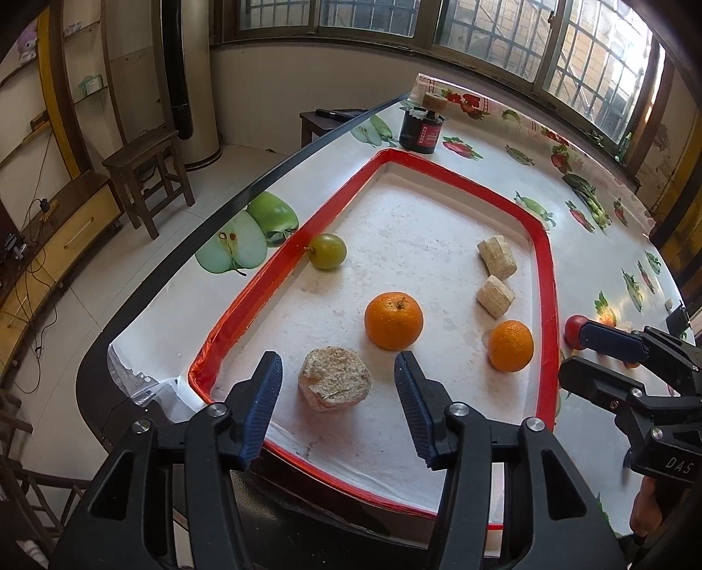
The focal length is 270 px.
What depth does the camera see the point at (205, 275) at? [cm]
Its depth is about 17 cm.
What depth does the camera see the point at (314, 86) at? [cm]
Its depth is about 126 cm.
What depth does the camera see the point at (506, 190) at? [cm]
Its depth is about 33 cm.
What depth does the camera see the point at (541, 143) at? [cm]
Its depth is about 46 cm.
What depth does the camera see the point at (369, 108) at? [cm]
Its depth is about 126 cm.
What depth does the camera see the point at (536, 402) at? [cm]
Its depth is about 14 cm.
